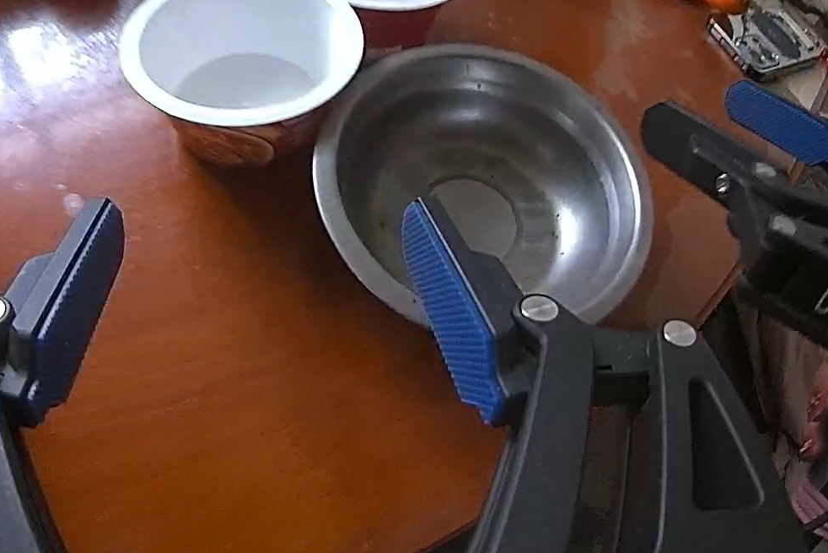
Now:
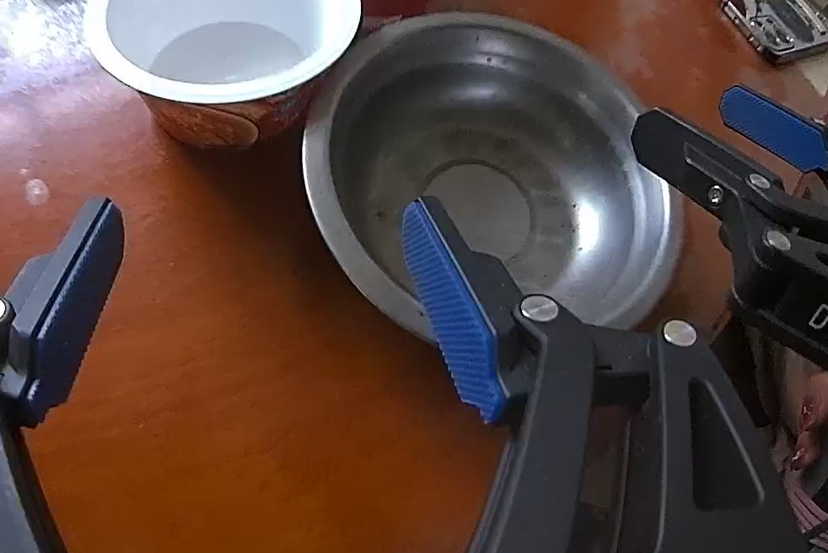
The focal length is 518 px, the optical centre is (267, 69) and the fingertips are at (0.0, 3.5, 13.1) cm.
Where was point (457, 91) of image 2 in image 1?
[451, 115]
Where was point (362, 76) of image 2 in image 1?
[365, 101]
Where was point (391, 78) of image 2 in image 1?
[392, 102]
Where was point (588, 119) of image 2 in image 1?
[571, 139]
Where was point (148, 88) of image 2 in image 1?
[177, 112]
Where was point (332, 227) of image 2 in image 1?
[340, 233]
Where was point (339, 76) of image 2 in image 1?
[345, 101]
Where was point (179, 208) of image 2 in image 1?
[203, 218]
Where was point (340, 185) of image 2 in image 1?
[346, 197]
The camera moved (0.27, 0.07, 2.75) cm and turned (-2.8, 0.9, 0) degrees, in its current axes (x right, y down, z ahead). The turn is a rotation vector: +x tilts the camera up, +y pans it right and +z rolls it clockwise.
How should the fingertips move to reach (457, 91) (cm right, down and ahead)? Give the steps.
Match in image 1: (451, 115)
Lens distortion: small
With the camera's turn undone = (451, 115) rotated by (2.8, -0.9, 0) degrees = (441, 89)
Parallax in x = 441 − 457 = -16 px
Pixels from centre = 441 − 267 = 174 px
Depth = (focal length × move right − pixels from centre × move ahead) ÷ parallax = (518 × 0.27 − 174 × 2.75) ÷ (-16) = (139.86 − 478.5) ÷ (-16) = -338.64 ÷ (-16) = 21.2 cm
Right of the camera ≈ 8.1 cm
Down from the camera ≈ 0.9 cm
From the fingertips = (right, down, depth) − fingertips = (8.1, 0.9, 21.2) − (0.0, 3.5, 13.1) = (8.1, -2.6, 8.1) cm
Between the fingers? no
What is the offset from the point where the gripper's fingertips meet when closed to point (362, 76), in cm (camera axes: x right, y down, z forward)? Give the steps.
Match in image 1: (365, 101)
Lens distortion: small
With the camera's turn undone = (365, 101) rotated by (2.8, -0.9, 0) degrees = (356, 76)
Parallax in x = 356 − 362 = -6 px, too small to triangulate
Estimated depth ≈ 18.8 cm
Right of the camera = (x − centre x) × depth ÷ focal length = (362 − 267) × 18.8 ÷ 518 = 3.4 cm
Down from the camera = (y − centre y) × depth ÷ focal length = (76 − 69) × 18.8 ÷ 518 = 0.3 cm
From the fingertips = (right, down, depth) − fingertips = (3.4, 0.3, 18.8) − (0.0, 3.5, 13.1) = (3.4, -3.2, 5.7) cm
Between the fingers? no
